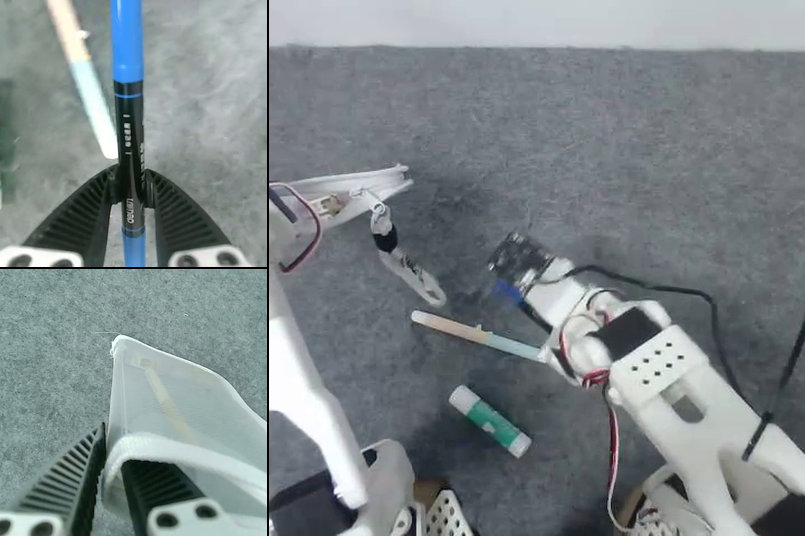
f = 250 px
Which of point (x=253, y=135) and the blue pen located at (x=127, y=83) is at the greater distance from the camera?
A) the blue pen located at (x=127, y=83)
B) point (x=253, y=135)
B
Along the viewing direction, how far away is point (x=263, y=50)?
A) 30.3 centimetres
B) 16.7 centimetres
B
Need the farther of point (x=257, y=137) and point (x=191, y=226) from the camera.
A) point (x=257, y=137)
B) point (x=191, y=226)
A
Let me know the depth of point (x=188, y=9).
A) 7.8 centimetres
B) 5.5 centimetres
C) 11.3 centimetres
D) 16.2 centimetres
D
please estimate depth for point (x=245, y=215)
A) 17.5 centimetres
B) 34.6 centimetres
A
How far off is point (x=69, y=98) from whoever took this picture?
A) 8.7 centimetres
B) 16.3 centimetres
B
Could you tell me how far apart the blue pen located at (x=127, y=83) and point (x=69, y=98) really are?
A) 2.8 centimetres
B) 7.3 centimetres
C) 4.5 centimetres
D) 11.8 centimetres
B
